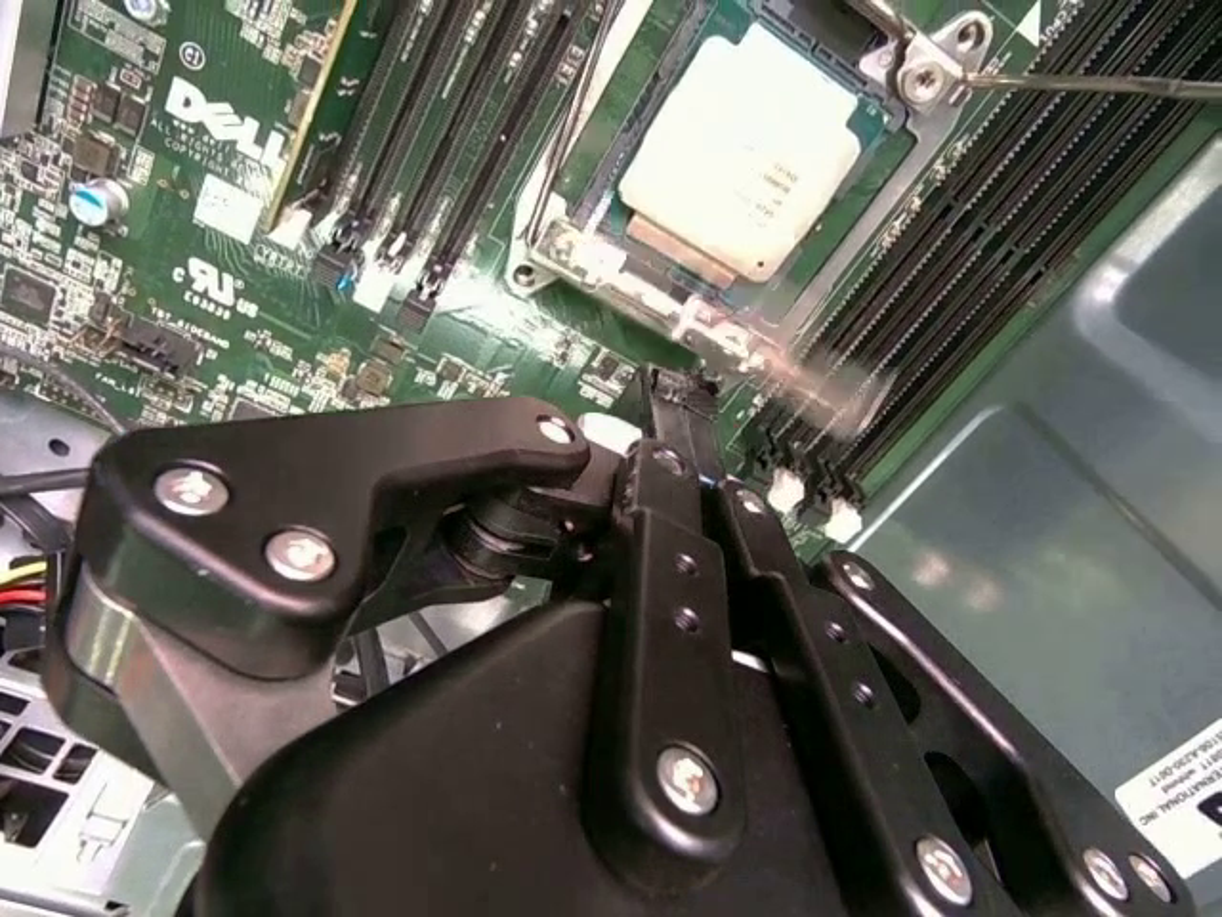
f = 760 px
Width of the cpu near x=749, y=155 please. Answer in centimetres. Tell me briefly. The real-world width of the cpu near x=749, y=155 is close to 4.2 cm.
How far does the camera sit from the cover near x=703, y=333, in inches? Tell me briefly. The cover near x=703, y=333 is at a depth of 7.4 in.
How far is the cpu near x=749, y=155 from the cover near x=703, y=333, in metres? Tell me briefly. Between the cpu near x=749, y=155 and the cover near x=703, y=333, the distance is 0.043 m.
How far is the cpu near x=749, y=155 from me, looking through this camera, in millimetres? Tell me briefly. In this image, the depth of the cpu near x=749, y=155 is roughly 163 mm.
